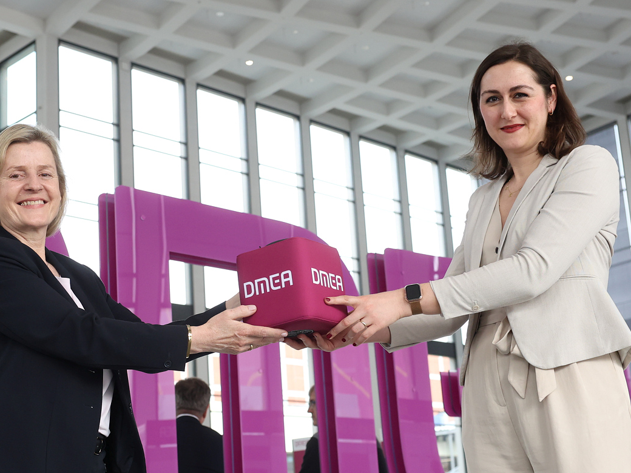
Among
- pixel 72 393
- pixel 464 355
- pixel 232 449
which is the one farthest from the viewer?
pixel 232 449

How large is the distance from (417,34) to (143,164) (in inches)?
248

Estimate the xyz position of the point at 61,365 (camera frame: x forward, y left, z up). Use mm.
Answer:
(1919, 561, -284)

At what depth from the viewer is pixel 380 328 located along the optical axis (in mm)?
2325

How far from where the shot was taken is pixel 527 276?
1975mm

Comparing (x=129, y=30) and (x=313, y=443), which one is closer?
(x=313, y=443)

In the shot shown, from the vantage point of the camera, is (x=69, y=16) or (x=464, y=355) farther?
(x=69, y=16)

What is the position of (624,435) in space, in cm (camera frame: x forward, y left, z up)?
(192, -66, -43)

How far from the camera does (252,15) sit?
55.7 ft

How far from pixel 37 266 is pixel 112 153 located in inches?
610

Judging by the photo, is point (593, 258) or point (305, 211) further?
point (305, 211)

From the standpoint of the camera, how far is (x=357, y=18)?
716 inches

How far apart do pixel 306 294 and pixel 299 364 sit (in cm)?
1737

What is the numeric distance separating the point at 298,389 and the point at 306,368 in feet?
1.64

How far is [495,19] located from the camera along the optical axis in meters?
18.8

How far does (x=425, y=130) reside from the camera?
73.5ft

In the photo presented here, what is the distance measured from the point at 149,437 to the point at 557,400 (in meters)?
2.09

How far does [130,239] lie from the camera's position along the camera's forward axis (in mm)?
3677

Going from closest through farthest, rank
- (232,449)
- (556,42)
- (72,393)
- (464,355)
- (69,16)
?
1. (72,393)
2. (464,355)
3. (232,449)
4. (69,16)
5. (556,42)

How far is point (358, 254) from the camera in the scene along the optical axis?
69.5ft

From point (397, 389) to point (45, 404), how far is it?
2902 mm

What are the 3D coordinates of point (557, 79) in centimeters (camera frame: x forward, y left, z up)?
(229, -61, 40)

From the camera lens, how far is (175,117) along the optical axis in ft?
61.1
